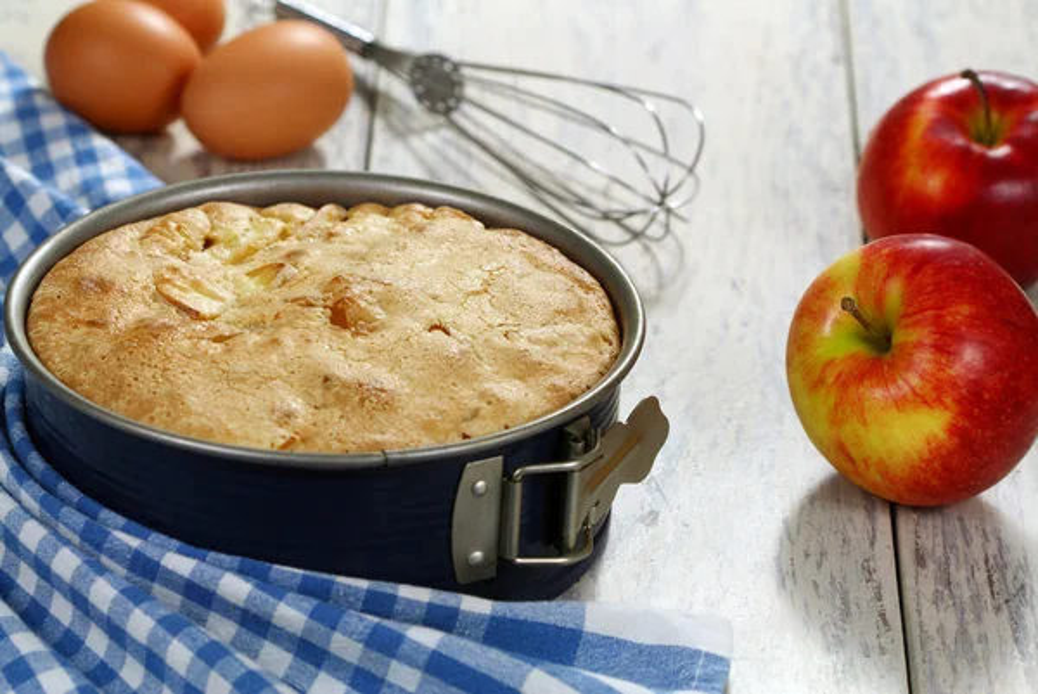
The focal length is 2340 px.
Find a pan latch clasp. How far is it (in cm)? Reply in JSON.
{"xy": [580, 494], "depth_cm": 60.3}
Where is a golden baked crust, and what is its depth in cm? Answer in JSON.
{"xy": [324, 327], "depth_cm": 62.3}
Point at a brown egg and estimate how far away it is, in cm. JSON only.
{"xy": [269, 90], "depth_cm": 80.2}
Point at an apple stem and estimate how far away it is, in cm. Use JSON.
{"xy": [983, 104], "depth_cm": 76.5}
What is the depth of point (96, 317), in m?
0.623
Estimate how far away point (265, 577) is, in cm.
58.8
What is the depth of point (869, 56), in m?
0.923
